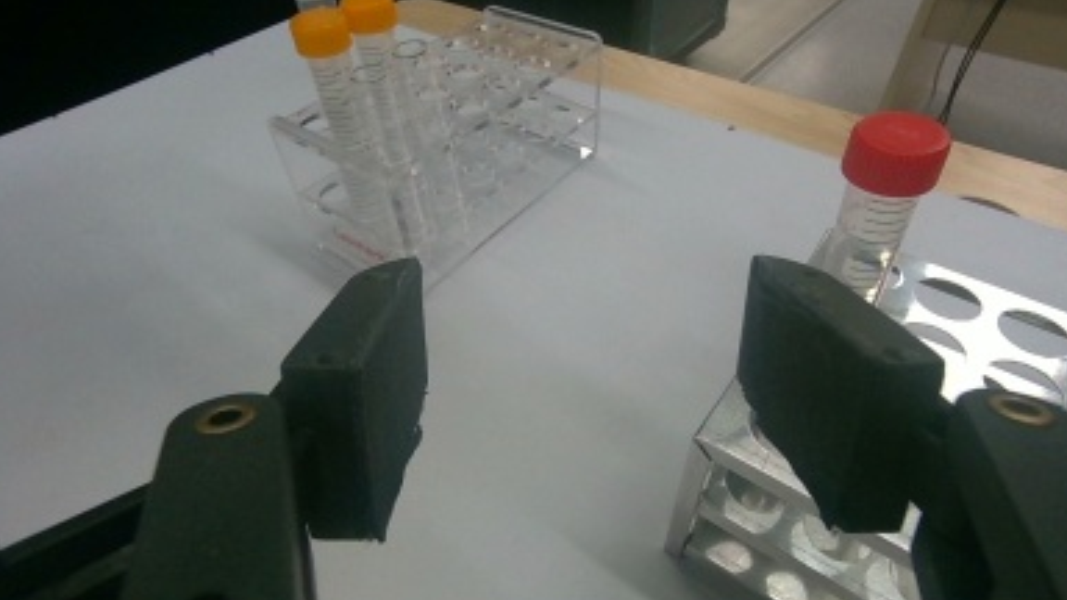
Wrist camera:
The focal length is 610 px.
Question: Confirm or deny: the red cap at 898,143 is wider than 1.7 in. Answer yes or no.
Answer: no

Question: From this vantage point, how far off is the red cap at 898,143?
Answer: 5.3 in

